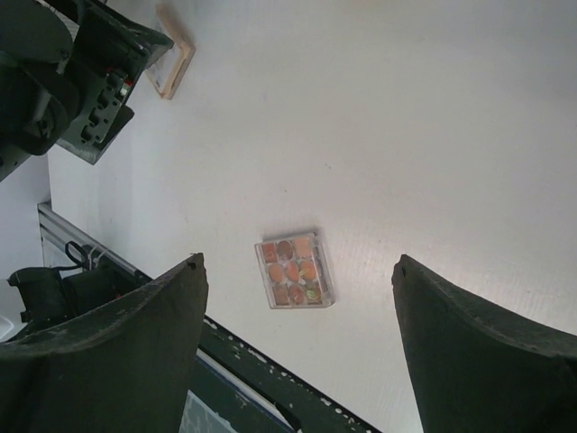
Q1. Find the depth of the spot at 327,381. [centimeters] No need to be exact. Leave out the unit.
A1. 36

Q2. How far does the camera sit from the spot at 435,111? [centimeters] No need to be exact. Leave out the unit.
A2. 25

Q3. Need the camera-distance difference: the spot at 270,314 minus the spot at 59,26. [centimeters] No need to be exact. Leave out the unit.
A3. 19

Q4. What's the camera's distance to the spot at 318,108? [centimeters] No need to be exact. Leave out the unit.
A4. 31

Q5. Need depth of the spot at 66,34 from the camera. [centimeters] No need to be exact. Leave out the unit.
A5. 21

